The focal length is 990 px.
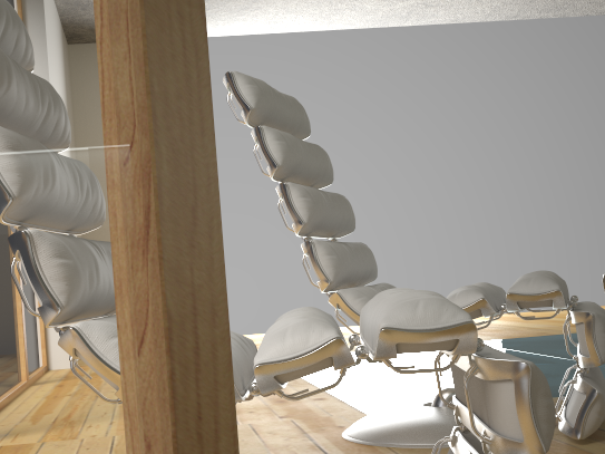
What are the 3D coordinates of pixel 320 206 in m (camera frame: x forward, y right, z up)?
(2.55, 0.04, 0.05)

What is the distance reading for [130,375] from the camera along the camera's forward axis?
2.52 feet

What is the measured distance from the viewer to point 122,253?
0.77 metres

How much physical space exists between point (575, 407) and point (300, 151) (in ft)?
3.05

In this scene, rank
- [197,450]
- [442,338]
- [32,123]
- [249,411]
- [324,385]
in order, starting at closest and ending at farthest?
1. [32,123]
2. [197,450]
3. [442,338]
4. [249,411]
5. [324,385]

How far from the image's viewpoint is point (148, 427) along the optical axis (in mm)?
780

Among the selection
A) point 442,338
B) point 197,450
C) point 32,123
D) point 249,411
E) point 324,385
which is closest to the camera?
point 32,123

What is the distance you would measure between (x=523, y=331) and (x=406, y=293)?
4865 millimetres

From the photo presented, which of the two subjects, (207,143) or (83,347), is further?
(207,143)

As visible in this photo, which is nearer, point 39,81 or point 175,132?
point 39,81

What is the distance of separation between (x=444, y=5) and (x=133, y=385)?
7.38 metres

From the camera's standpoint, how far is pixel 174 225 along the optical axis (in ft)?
2.64

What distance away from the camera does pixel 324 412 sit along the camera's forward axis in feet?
10.2

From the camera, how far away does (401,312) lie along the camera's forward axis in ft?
4.22

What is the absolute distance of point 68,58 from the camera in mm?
749

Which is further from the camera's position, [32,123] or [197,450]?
[197,450]

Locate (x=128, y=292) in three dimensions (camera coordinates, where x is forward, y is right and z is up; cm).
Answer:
(78, -14, -5)

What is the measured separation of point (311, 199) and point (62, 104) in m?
1.78

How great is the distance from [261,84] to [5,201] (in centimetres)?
195

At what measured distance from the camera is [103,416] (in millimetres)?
742

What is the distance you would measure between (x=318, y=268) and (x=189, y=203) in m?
1.63

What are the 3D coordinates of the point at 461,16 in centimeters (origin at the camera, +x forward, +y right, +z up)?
(821, 129, 171)

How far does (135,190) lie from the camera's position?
794 mm
